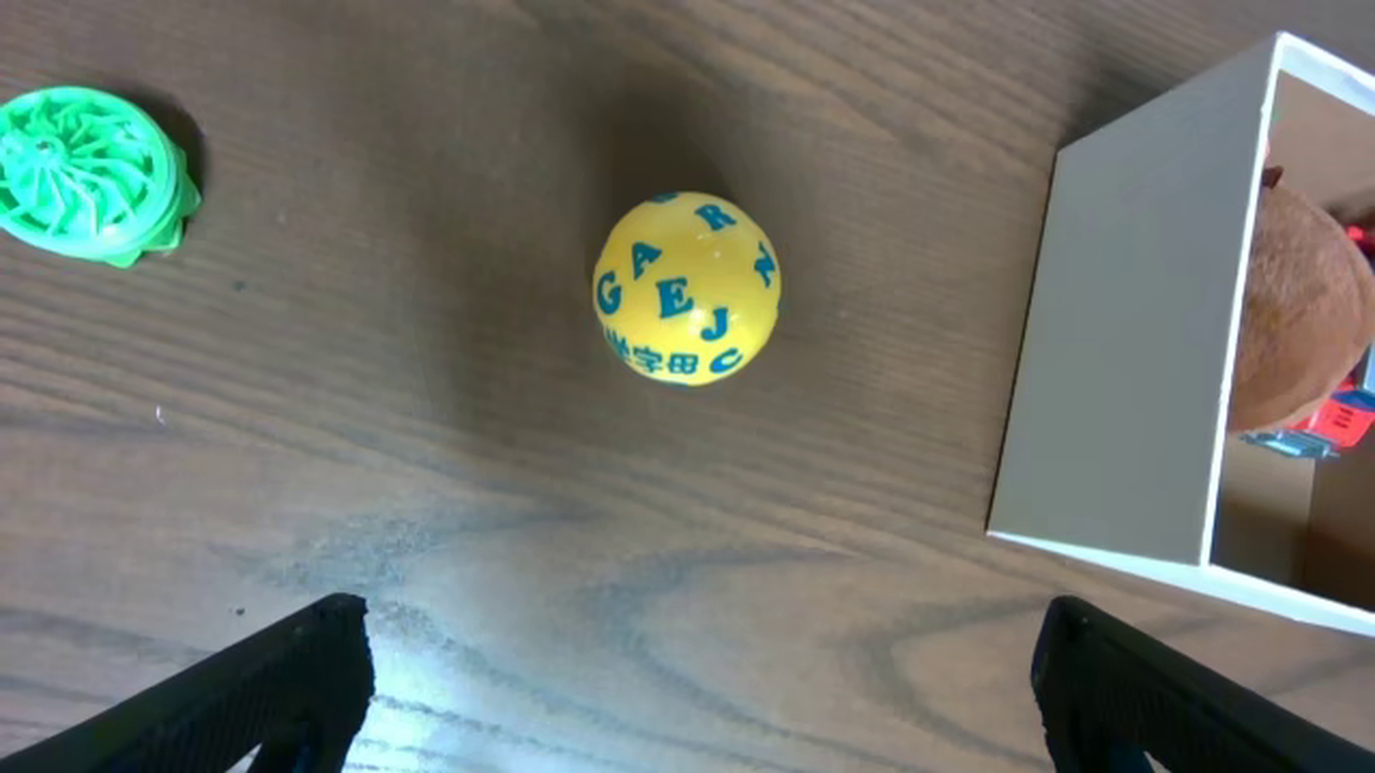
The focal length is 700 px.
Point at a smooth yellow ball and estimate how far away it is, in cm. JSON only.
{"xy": [684, 278], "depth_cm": 21.5}
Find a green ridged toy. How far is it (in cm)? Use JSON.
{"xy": [97, 192], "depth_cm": 21.1}
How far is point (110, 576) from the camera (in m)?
0.225
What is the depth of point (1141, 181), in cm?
27.2
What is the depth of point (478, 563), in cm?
25.3
